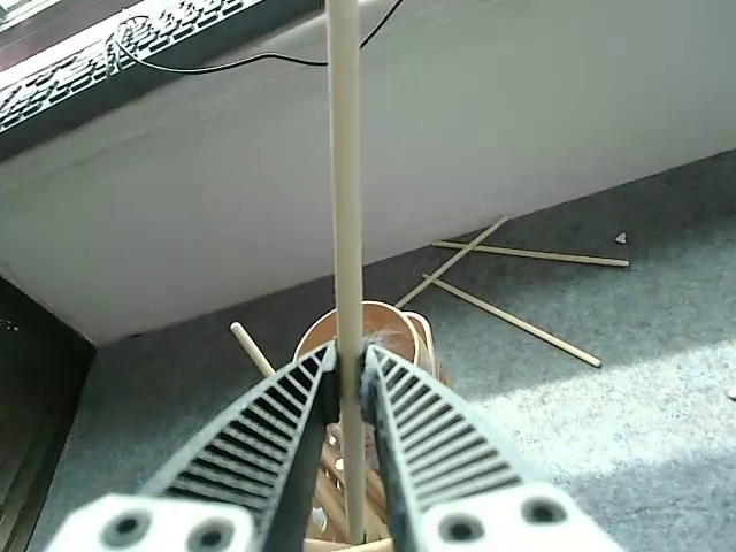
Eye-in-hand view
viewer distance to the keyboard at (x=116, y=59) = 15.2 in.
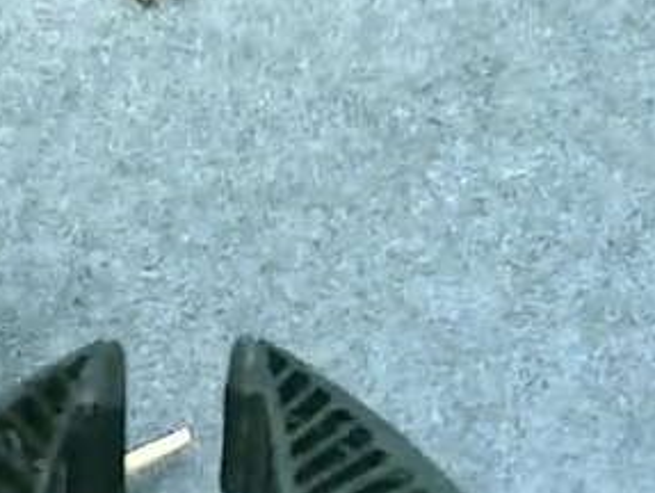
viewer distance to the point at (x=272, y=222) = 10.9 in.
